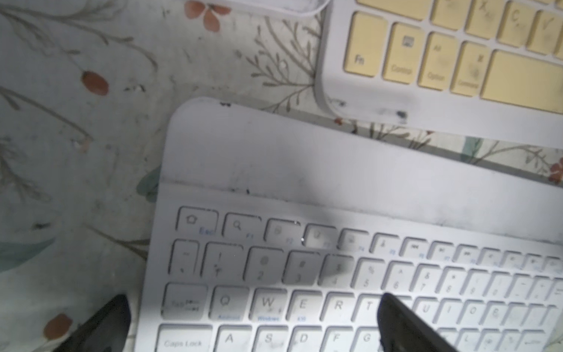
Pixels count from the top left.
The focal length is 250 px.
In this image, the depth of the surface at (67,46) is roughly 6.5 cm.
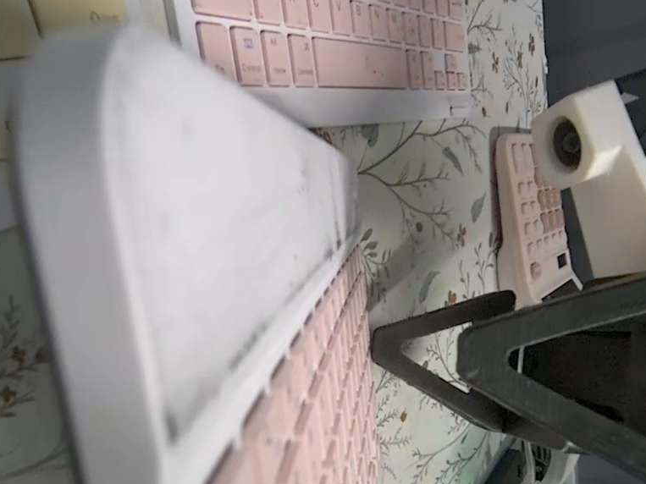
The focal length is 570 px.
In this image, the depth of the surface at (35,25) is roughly 15.7 cm.
